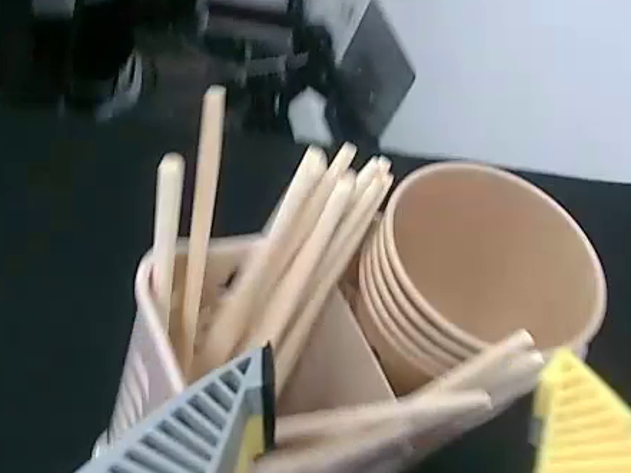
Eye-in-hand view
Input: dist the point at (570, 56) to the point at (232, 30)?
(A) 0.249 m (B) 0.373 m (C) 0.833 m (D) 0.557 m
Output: (C) 0.833 m
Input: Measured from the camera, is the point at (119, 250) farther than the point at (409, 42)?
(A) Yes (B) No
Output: (B) No
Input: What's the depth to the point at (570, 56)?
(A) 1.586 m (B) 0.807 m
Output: (B) 0.807 m
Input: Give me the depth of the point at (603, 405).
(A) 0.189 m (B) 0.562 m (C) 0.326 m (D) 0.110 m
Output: (D) 0.110 m
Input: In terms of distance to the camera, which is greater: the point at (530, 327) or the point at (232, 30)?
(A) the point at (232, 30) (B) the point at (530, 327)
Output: (A) the point at (232, 30)
